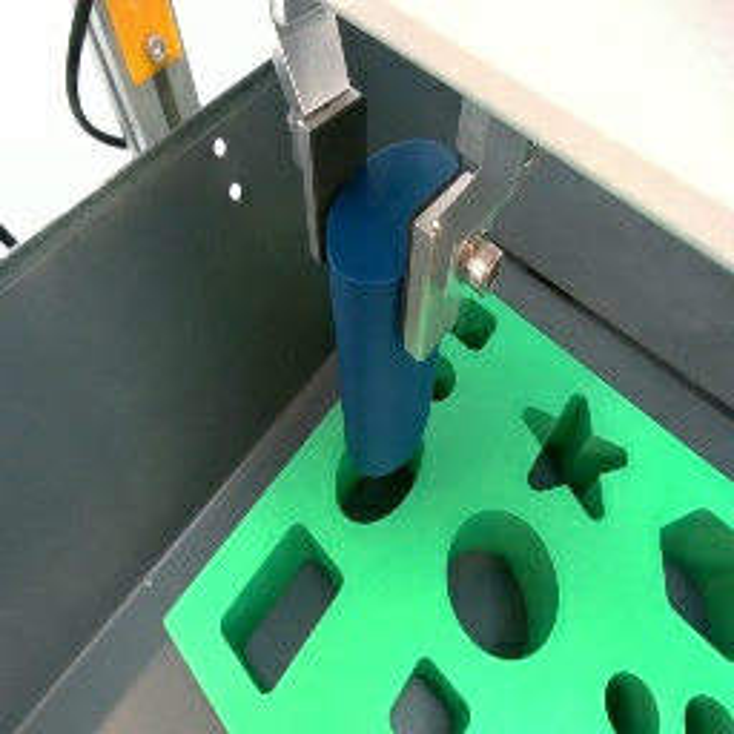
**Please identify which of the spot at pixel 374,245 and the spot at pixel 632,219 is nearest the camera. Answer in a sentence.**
The spot at pixel 374,245 is closest.

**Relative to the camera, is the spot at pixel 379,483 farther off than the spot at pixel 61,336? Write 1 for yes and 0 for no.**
1

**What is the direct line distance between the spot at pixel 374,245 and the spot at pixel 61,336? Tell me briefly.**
15.7 cm or so.

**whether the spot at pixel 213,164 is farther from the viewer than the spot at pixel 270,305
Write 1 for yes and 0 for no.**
0

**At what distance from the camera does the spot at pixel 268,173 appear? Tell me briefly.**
Somewhere near 25.3 cm.

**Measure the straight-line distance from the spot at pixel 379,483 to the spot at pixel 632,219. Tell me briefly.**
22.9 cm

